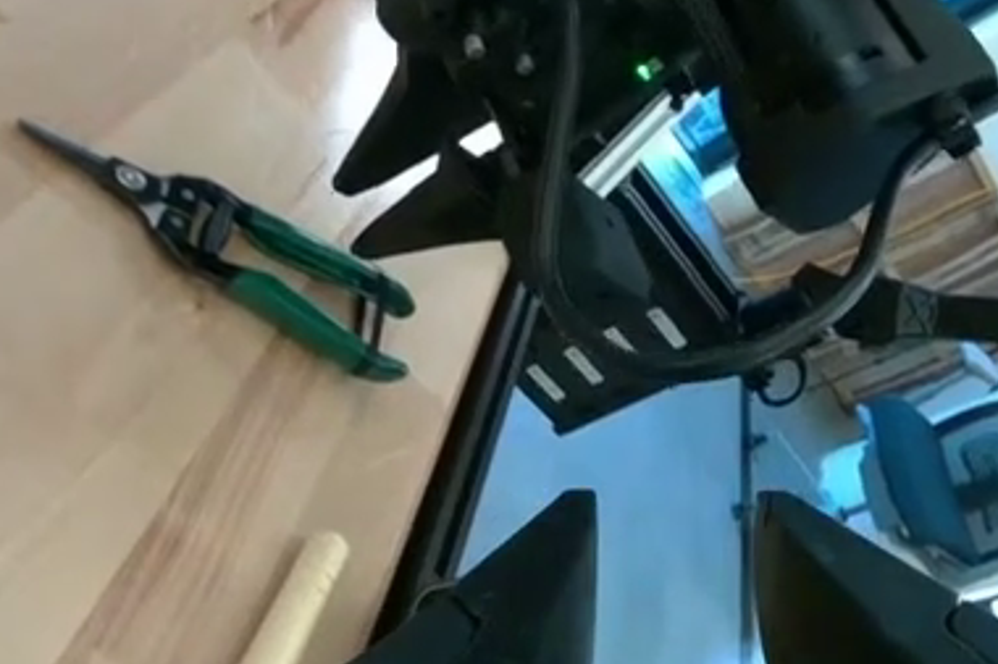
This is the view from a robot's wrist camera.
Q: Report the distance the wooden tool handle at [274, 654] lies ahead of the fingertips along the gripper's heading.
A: 139 millimeters.
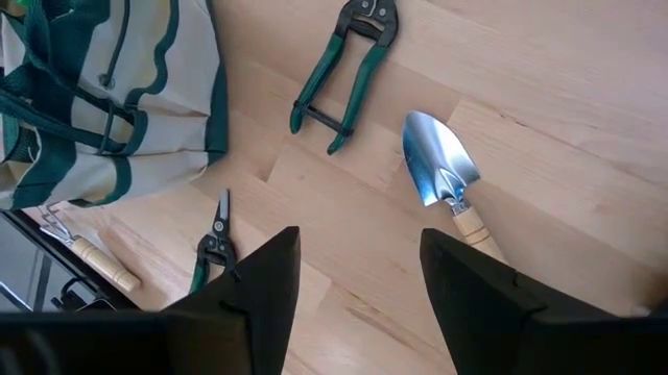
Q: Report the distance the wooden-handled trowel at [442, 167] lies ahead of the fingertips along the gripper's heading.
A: 140 millimeters.
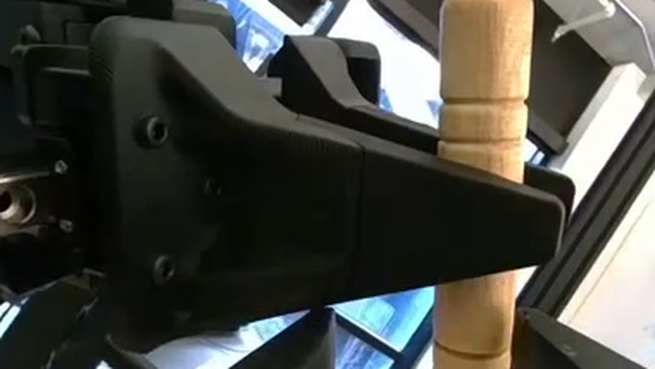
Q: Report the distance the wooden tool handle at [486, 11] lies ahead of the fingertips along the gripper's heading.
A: 8 millimeters.
